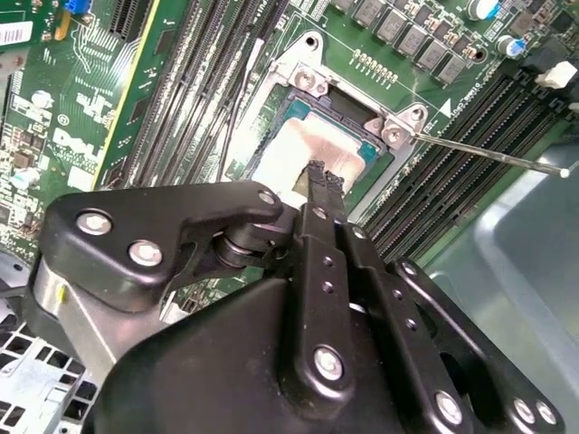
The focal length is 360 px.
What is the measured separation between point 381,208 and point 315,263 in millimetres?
105

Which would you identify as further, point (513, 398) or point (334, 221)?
point (334, 221)

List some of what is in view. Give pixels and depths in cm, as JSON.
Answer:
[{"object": "cpu", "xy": [291, 149], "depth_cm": 16.2}, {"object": "lever", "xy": [488, 155], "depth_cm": 11.8}]

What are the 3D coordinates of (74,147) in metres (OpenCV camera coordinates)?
(-0.105, -0.033, 0.175)

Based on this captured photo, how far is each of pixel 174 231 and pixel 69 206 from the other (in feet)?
0.07

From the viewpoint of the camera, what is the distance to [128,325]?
2.62 inches

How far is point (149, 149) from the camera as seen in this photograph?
6.66 inches

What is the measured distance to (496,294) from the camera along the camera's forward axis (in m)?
0.16

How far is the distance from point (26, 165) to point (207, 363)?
17.2 cm

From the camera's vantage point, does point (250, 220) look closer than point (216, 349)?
No

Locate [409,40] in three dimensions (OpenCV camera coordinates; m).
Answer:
(0.047, -0.068, 0.138)

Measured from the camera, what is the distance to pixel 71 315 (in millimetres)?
68

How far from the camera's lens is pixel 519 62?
0.455ft

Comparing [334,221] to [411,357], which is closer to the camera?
[411,357]

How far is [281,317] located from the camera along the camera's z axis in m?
0.08

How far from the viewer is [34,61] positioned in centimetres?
15.4

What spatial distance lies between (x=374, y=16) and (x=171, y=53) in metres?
0.08

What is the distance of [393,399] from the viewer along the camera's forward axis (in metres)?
0.07
